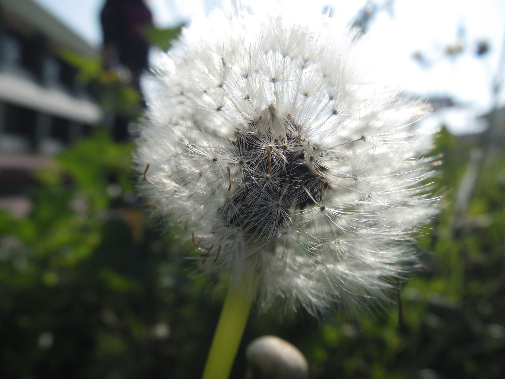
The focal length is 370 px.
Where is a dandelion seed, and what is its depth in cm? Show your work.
Position in the image: (305, 168)
Edges: (181, 37), (393, 294)
Size in pixels = sqrt((393 - 181)^2 + (294 - 37)^2) = 333 px
Actual size: about 4.4 cm
Depth = focal length * actual size / size in pixels = 370 * 4.4 / 333 = 4.9 cm
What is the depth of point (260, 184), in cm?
4.7
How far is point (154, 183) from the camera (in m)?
0.050
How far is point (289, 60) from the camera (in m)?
0.048
